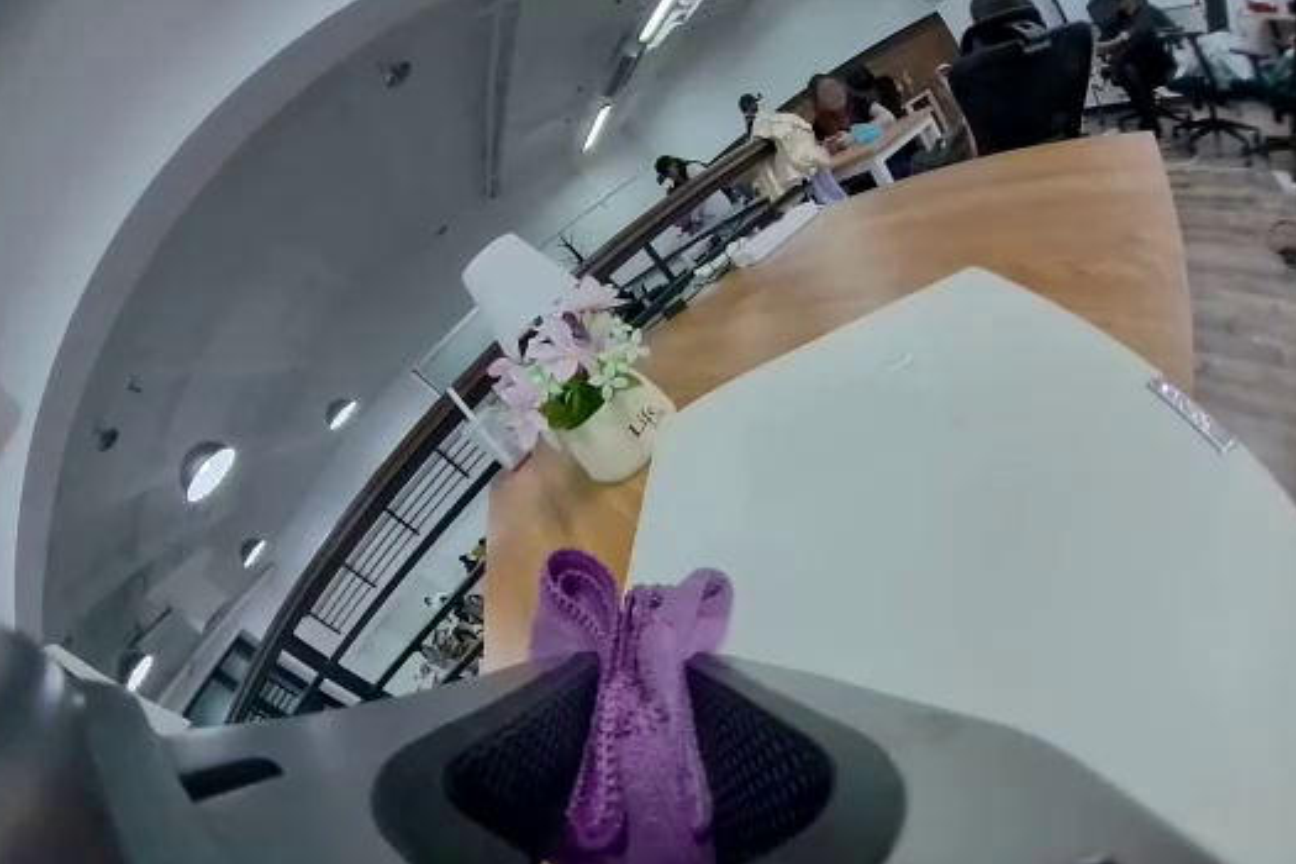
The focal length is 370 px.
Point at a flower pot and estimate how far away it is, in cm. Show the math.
Location: (613, 445)
Endpoints: (580, 463), (670, 401)
Span in the image = sqrt((670 - 580)^2 + (463 - 401)^2) = 109 px
Actual span ≈ 12.2 cm
Depth = focal length * actual span / span in the image = 370 * 12.2 / 109 = 41.4 cm
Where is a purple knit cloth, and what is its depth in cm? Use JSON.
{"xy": [640, 813], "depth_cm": 8.4}
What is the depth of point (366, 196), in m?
3.09
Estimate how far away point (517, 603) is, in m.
0.39
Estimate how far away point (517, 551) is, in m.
0.48
